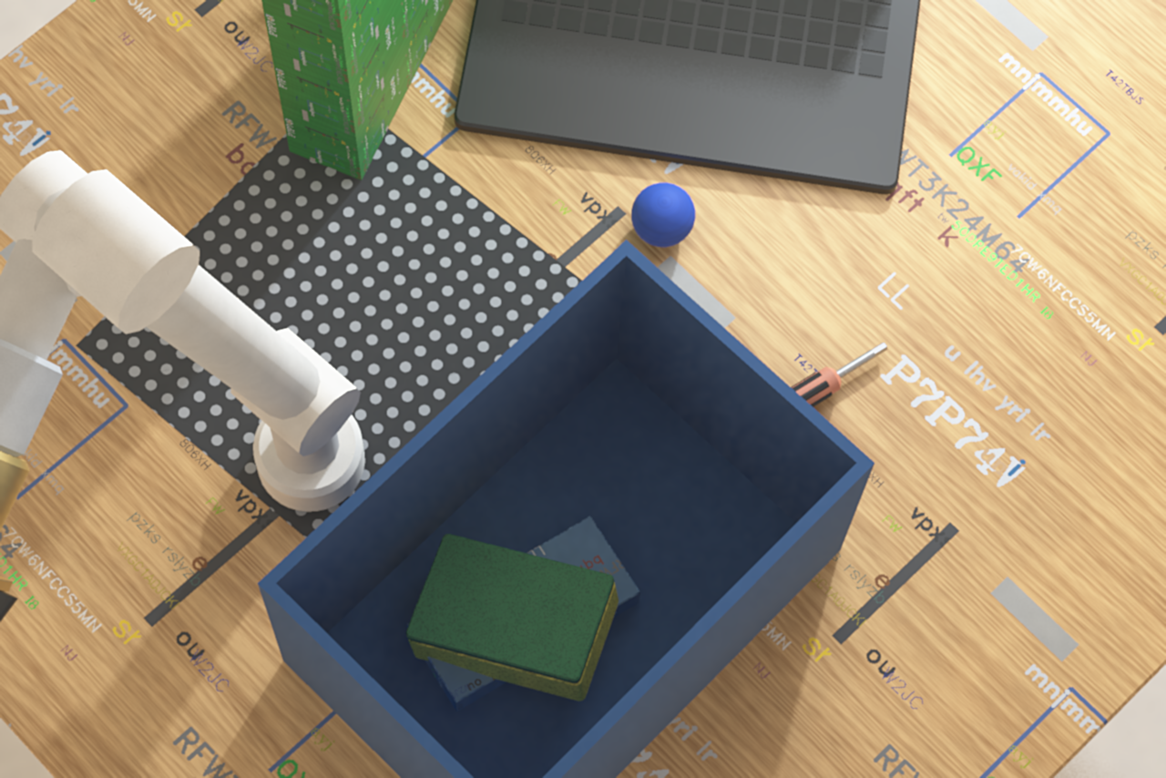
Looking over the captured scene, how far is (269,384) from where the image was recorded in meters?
1.44

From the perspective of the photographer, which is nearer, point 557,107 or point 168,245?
point 168,245

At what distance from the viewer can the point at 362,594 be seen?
1618mm

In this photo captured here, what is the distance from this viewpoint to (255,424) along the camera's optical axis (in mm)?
1671

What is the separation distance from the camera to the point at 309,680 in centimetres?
159.0

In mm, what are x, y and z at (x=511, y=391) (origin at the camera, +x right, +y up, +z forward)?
(-43, -1, 1551)

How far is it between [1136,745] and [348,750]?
3.947 feet

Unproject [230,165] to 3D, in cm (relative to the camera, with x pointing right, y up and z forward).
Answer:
(-23.8, 15.1, 173.7)

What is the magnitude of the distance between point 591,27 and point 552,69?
42 millimetres

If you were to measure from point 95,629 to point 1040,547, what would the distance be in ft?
1.98

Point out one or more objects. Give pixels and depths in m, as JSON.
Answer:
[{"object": "ball", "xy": [663, 214], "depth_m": 1.686}]

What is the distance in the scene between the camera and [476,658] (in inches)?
61.69

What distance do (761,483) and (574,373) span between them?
0.14m

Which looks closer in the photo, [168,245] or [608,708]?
[168,245]

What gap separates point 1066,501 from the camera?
1666 mm

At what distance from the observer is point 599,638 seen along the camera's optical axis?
5.165ft

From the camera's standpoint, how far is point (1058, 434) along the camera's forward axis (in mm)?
1682
